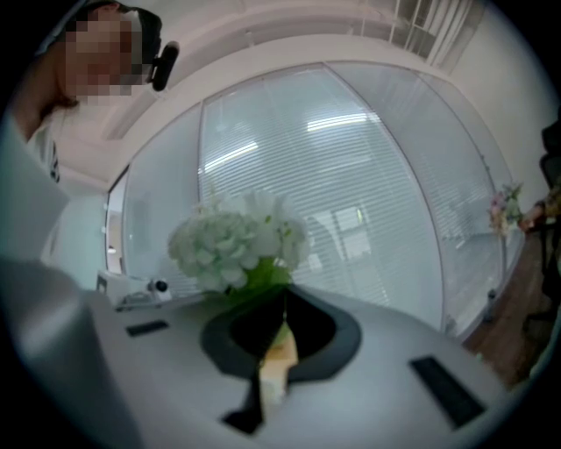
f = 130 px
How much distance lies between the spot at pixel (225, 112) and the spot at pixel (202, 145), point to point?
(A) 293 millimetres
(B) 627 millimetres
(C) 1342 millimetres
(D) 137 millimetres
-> A
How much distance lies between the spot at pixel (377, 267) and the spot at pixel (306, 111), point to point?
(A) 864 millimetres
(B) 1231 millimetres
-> A
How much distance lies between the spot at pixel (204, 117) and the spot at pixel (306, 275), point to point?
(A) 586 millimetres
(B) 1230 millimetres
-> B
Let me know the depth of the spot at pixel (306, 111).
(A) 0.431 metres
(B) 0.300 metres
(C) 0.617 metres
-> C
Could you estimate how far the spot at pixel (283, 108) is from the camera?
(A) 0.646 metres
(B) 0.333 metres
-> A
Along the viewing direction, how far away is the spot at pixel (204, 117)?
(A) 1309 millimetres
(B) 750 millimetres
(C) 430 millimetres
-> B
